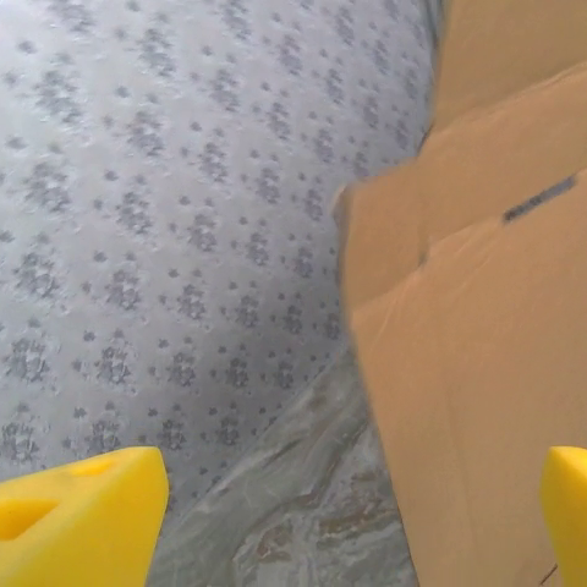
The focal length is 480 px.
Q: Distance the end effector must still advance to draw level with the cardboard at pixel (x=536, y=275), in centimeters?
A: 15.2
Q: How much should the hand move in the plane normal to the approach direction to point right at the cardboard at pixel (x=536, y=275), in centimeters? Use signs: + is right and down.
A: [9.2, 2.3]
